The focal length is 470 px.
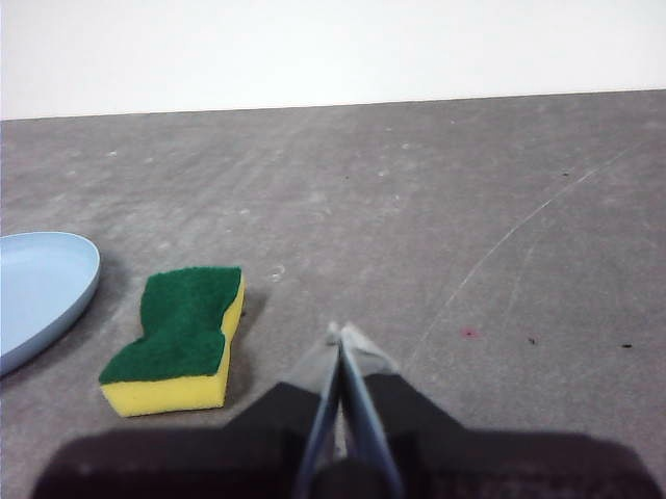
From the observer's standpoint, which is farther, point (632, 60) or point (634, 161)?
point (632, 60)

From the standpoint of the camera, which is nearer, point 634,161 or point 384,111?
point 634,161

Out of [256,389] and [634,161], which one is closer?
[256,389]

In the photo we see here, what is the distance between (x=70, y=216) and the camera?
519mm

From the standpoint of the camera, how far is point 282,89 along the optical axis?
0.800 metres

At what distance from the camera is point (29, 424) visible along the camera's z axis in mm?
278

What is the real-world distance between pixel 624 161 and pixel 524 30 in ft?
0.966

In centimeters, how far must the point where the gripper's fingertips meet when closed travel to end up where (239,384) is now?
17.6

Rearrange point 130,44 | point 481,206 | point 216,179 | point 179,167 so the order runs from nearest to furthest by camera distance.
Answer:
1. point 481,206
2. point 216,179
3. point 179,167
4. point 130,44

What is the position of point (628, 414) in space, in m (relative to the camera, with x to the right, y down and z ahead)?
(0.149, 0.086, 0.244)

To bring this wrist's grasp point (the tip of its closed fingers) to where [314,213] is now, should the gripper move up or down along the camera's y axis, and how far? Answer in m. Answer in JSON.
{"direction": "up", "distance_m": 0.060}

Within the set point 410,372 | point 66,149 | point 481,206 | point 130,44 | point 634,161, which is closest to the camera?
point 410,372

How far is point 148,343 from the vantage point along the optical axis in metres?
0.275

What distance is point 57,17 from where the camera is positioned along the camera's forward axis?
806 millimetres

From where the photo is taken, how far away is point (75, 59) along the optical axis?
33.14 inches

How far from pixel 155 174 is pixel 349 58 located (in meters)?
0.358

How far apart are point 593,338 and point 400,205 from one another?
0.726 ft

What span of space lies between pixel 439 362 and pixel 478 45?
57.8 cm

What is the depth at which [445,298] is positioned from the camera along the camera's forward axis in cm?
33.6

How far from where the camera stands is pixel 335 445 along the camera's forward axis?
0.767 feet

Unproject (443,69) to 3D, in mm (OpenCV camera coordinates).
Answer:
(159, -278, 731)

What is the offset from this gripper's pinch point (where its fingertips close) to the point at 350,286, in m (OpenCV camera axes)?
(0.007, 0.004, 0.226)

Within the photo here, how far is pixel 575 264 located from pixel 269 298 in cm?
23.3

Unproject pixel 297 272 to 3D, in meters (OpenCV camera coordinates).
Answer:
(-0.036, 0.020, 0.383)

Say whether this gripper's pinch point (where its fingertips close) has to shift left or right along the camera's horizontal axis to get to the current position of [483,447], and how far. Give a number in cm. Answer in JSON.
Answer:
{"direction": "right", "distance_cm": 1.7}

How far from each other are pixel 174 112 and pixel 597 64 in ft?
2.286

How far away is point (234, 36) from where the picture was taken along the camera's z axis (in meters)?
0.768
